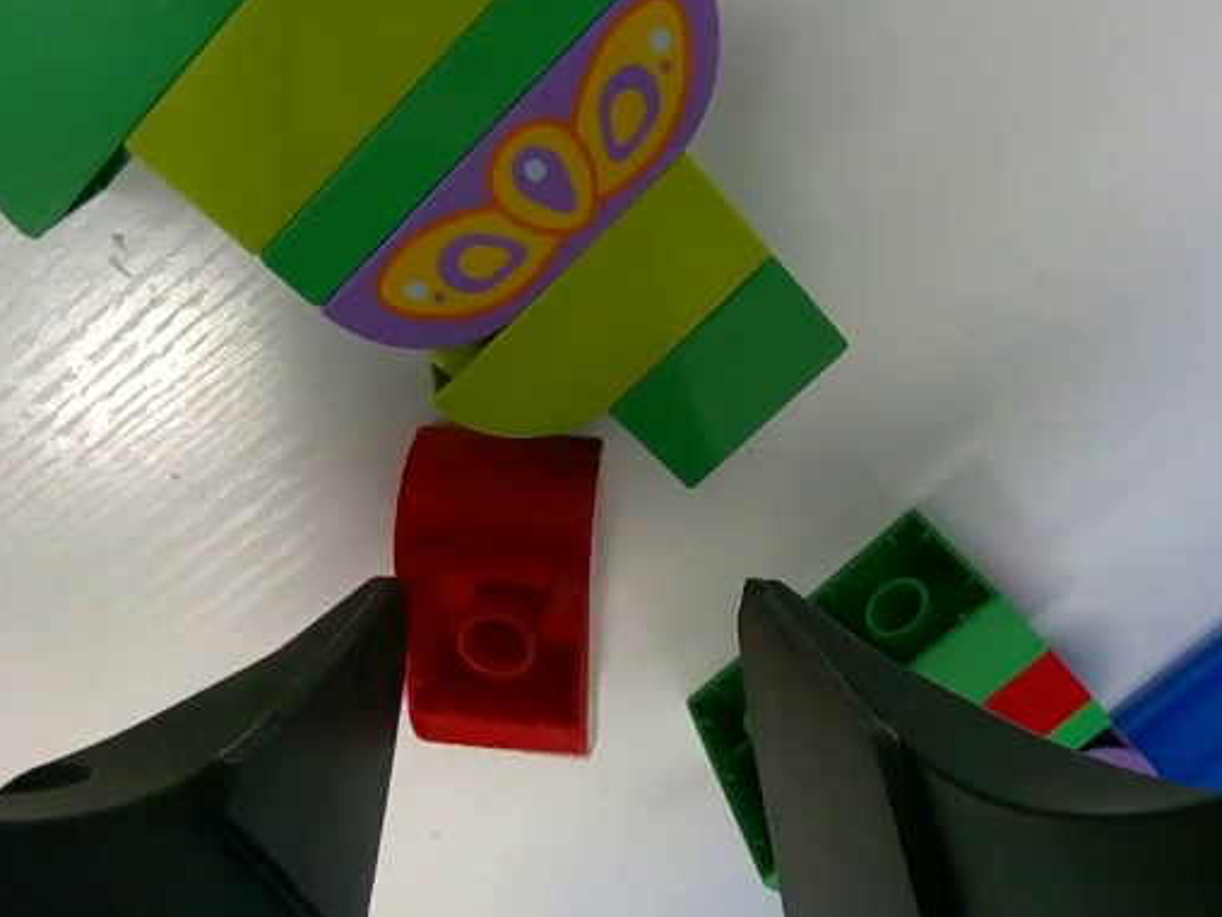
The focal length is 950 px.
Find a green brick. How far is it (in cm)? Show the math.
Location: (739, 369)
Edge pixels: (651, 449), (811, 301)
Size in the image = √((811 - 651)² + (449 - 301)²) = 218 px
True size ≈ 3.1 cm
Distance from the camera = focal length × true size / size in the image = 950 × 3.1 / 218 = 13.5 cm
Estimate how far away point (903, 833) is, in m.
0.078
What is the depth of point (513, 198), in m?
0.118
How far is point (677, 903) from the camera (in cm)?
23.0
